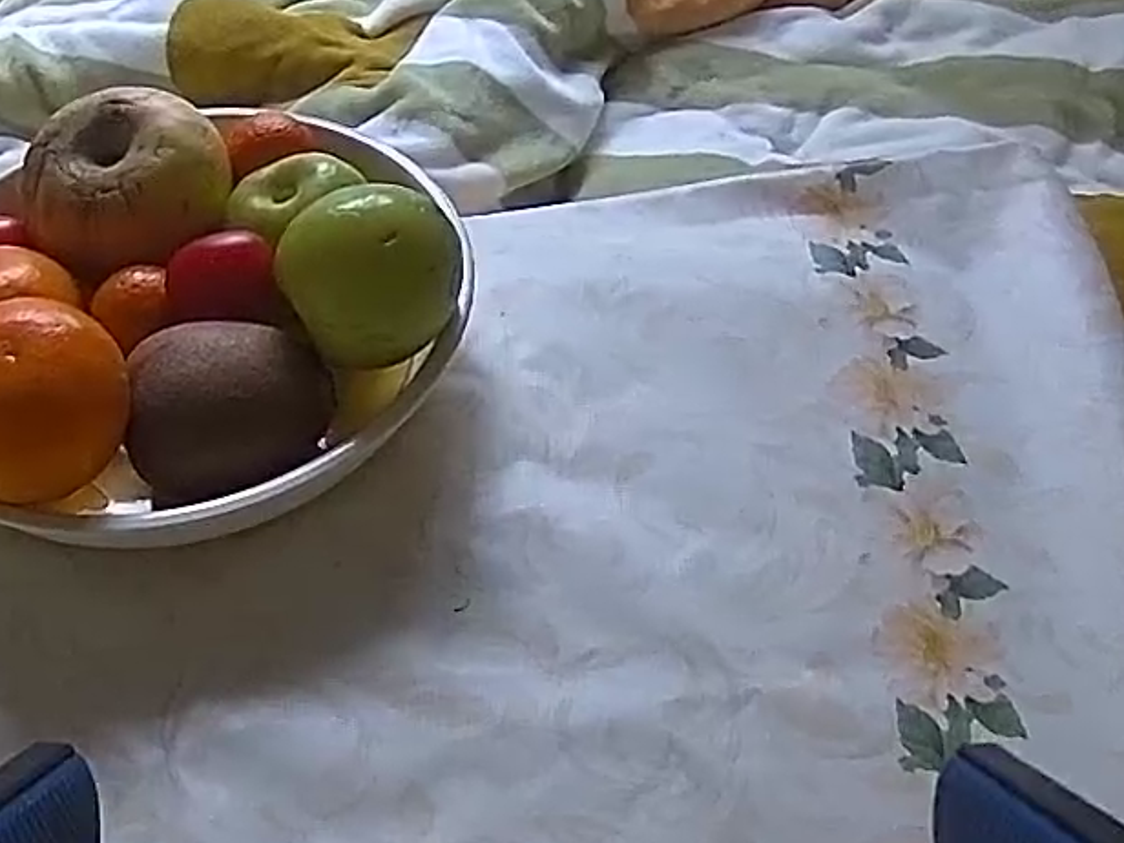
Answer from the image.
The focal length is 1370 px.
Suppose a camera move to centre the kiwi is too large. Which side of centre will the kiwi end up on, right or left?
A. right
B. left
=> A. right
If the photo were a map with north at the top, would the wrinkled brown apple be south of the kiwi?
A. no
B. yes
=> A. no
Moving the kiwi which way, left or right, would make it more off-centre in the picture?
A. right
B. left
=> B. left
